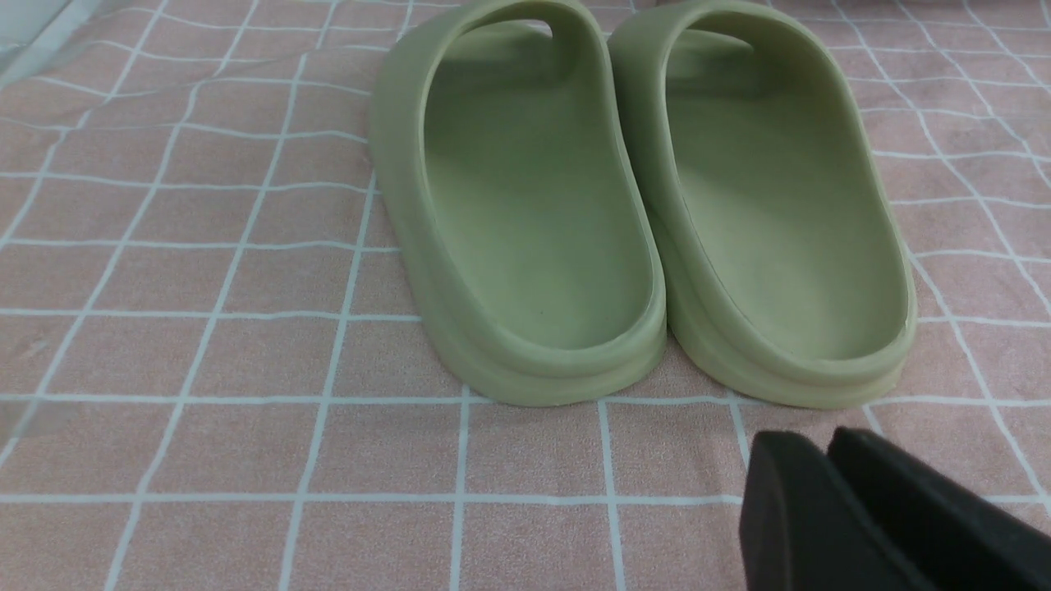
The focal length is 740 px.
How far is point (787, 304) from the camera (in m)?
0.277
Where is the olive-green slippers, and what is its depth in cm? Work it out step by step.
Pixel: (635, 207)
Edges: (387, 203), (888, 203)
Span in the image = 888 - 387 = 501 px
True span ≈ 19.5 cm
Distance = focal length × true span / span in the image = 740 × 19.5 / 501 = 28.8 cm
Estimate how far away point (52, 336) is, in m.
0.272
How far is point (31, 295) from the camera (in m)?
0.287
